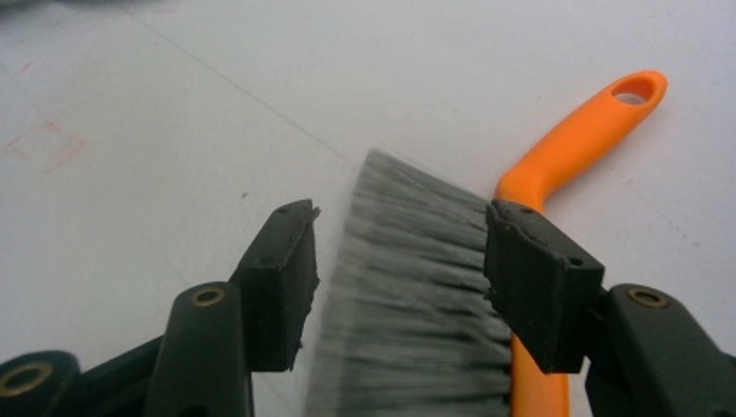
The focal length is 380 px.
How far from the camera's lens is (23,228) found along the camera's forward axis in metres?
0.184

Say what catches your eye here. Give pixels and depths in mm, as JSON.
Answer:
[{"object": "brush", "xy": [424, 294], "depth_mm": 154}]

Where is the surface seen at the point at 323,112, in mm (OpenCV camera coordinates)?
(-25, -55, 215)

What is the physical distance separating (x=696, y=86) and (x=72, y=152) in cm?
34.5

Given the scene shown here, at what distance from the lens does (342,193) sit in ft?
0.600

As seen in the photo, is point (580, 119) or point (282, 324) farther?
point (580, 119)

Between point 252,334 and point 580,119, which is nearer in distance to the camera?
point 252,334

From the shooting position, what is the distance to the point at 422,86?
220 mm

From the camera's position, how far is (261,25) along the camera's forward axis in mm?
272

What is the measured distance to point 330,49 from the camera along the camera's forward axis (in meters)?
0.249

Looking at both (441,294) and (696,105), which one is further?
(696,105)

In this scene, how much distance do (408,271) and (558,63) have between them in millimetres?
158

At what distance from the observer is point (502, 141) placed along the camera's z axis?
19.1 centimetres

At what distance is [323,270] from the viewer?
0.162 m

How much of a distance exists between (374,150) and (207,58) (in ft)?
0.473

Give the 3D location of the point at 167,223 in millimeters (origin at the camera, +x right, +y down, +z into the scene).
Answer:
(-96, 7, 180)

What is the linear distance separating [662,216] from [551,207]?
4.5 cm

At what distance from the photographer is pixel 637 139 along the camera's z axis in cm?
18.3
